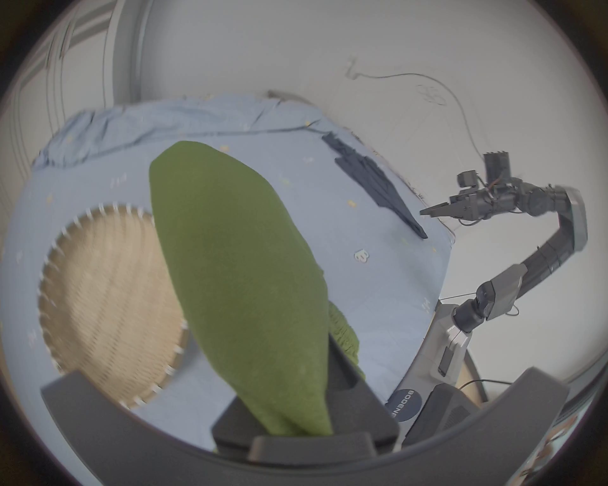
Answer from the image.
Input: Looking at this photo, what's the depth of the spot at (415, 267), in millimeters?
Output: Roughly 477 millimeters.
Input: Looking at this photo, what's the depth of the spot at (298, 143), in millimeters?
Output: Roughly 645 millimeters.
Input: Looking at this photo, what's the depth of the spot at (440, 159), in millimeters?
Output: Roughly 726 millimeters.
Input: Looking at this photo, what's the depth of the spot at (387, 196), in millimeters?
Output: Roughly 644 millimeters.
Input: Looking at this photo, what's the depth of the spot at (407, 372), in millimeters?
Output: Roughly 266 millimeters.
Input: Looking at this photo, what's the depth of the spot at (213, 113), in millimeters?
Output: Roughly 470 millimeters.
